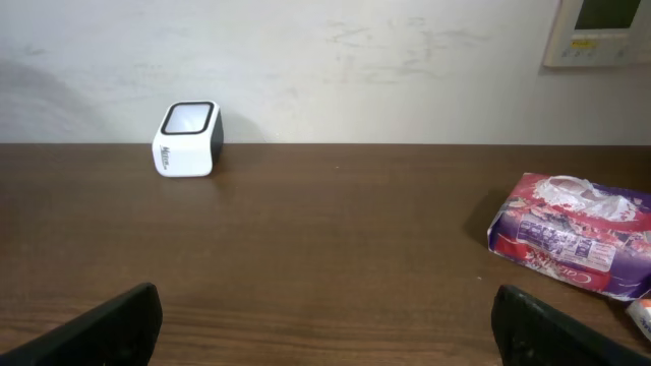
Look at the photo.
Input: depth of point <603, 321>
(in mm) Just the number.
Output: 280
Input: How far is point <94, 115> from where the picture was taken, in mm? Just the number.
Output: 644
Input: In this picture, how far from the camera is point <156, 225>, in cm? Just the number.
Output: 41.9
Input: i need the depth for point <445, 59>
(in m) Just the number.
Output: 0.551
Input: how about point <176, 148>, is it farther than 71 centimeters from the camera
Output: no
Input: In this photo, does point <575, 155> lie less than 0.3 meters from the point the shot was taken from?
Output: no
